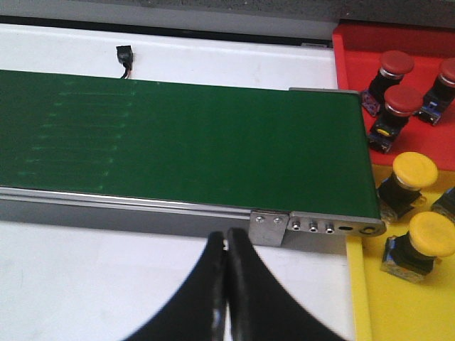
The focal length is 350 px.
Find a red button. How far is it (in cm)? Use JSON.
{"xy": [395, 62], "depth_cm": 40.0}
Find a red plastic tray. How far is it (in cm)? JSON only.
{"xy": [359, 42], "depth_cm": 51.6}
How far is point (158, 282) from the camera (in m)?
0.333
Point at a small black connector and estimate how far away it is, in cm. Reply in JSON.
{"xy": [124, 51], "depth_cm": 50.5}
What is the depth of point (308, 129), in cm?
35.2
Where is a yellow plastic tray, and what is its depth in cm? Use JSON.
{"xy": [394, 308], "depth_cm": 31.6}
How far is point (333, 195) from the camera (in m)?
0.307
